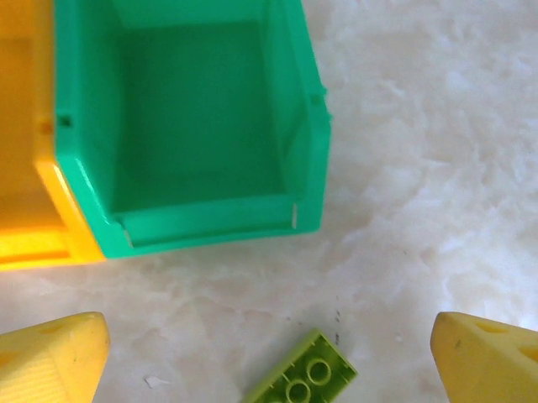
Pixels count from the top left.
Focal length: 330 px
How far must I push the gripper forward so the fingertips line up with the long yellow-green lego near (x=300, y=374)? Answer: ~5.7 centimetres
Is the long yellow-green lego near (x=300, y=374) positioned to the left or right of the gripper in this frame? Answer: Right
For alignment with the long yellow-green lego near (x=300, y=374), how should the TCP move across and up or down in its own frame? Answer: 1.7 centimetres right / 9.5 centimetres down
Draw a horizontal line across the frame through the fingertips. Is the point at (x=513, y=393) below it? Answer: Yes
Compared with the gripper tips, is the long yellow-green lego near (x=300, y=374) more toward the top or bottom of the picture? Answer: Bottom
